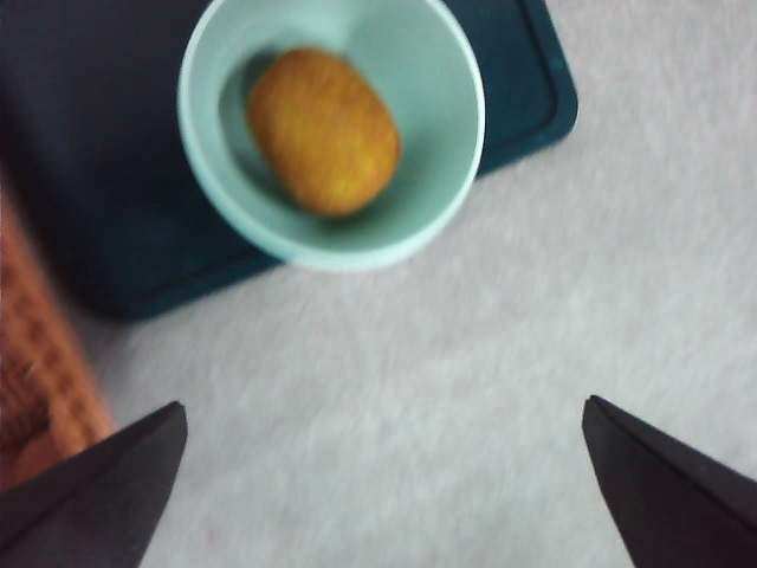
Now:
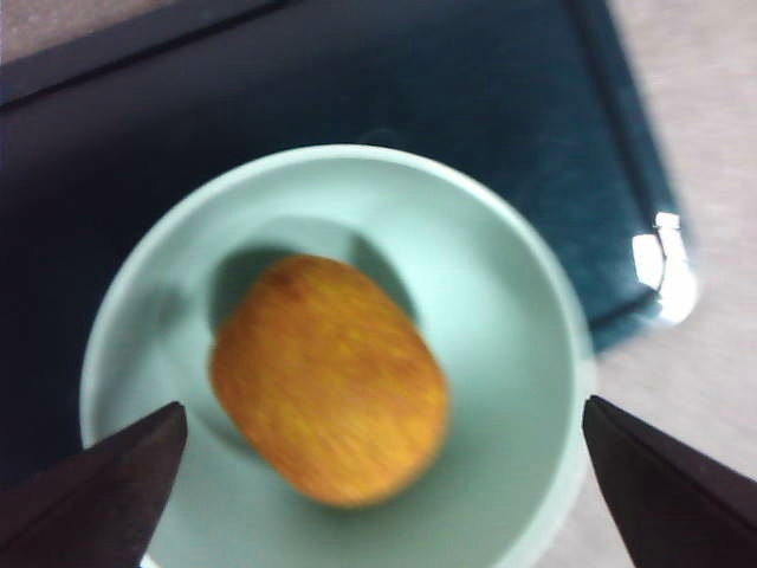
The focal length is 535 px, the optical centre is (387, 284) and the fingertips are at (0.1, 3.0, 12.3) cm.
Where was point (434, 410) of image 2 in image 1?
[390, 145]
